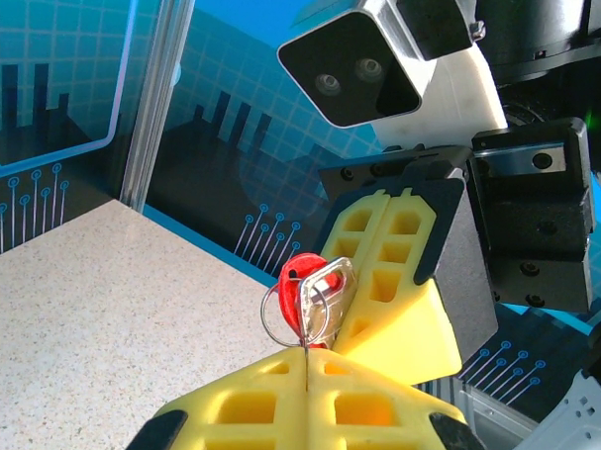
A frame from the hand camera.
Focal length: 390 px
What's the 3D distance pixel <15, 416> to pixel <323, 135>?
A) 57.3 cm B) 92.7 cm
A
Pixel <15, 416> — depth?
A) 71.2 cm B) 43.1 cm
B
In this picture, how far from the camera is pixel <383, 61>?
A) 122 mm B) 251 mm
A
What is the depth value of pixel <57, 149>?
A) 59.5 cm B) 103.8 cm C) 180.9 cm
A
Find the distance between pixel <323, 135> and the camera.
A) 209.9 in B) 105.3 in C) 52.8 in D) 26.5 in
D
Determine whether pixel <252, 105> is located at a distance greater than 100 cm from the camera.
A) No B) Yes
A
